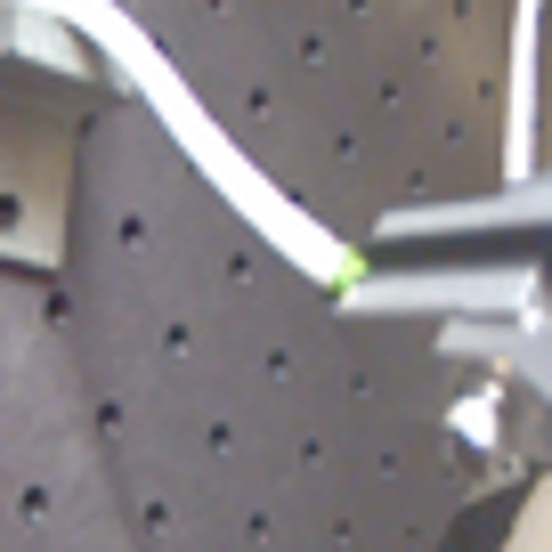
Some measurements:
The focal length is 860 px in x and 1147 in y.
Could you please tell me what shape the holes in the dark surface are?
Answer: The holes in the surface look round.
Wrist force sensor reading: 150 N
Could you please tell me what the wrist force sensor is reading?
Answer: The wrist force sensor is reading 150 N.
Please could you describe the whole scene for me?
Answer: The blurry photo shows a dark grey-brown board covered with regularly spaced holes. A thick white cable-like strip with a bright green tip runs from the upper left toward grey metallic parts at the right. A pale block with a hole sits at the left edge, and another narrow white strip is visible at the upper right.
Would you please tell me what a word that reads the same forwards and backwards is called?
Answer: A palindrome
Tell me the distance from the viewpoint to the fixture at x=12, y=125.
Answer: Close to 7.3 in.
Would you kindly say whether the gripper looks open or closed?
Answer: It's hard to be sure, because the image is blurry and the metal parts at the right edge are only partly in view.
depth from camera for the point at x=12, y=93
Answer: The point at x=12, y=93 sits about 7.2 in away.
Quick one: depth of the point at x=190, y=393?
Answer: Looks like 8.8 in.
